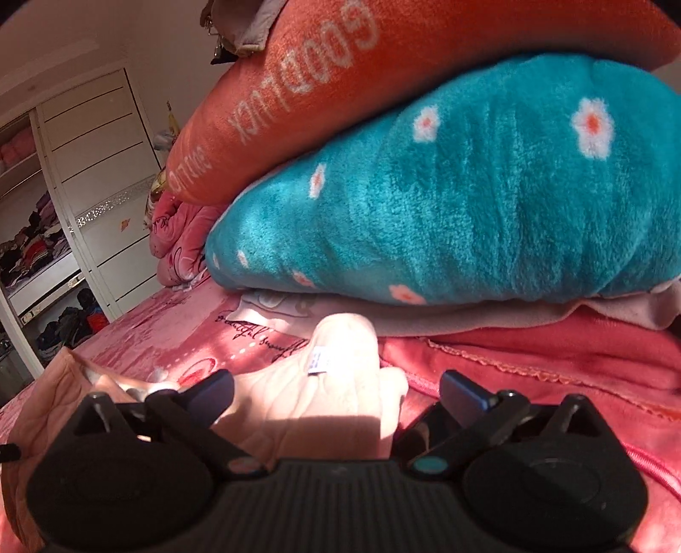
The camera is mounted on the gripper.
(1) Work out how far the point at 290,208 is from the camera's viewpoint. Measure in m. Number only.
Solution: 0.265
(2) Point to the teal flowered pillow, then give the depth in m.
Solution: 468,192, 0.139 metres
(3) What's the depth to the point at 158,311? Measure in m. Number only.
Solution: 0.832
